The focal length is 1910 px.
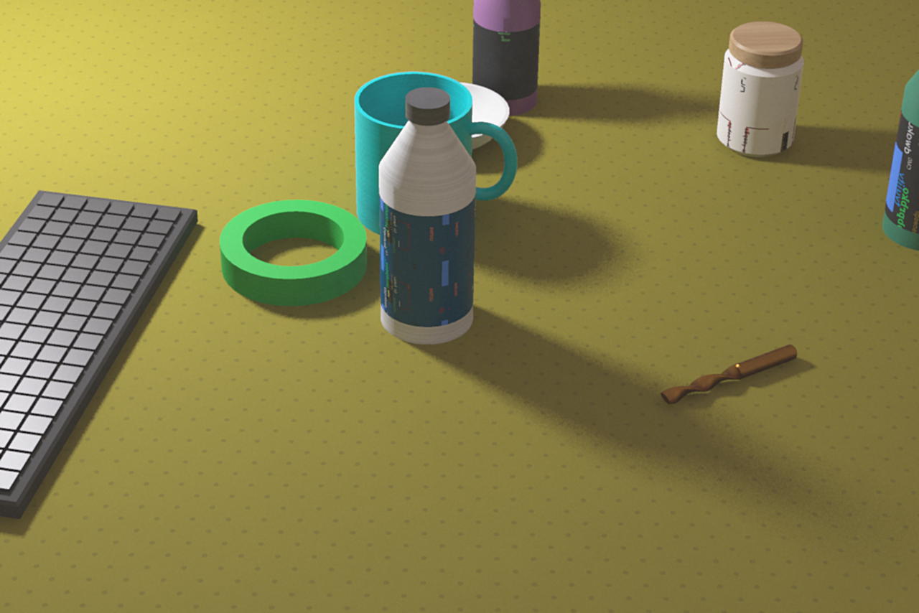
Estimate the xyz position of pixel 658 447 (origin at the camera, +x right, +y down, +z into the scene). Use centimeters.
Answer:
(13.1, 9.3, 126.5)

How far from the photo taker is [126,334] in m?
1.350

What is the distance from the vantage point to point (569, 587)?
1.154m

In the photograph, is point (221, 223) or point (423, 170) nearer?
point (423, 170)

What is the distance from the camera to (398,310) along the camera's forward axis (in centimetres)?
134.9

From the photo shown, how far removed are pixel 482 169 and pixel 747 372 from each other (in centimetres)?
33.6

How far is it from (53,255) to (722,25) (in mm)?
693

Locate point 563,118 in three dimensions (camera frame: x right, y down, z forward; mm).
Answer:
(88, -160, 1629)

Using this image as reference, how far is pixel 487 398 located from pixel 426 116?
19.7 centimetres

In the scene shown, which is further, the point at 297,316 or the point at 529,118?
the point at 529,118

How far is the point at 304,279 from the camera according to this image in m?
1.382

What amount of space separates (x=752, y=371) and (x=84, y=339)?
1.523ft

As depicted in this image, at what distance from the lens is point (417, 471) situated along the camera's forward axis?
4.073 ft

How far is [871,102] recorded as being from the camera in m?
1.661

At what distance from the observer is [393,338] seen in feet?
4.471

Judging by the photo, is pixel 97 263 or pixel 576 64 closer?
pixel 97 263

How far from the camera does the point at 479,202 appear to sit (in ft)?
4.976
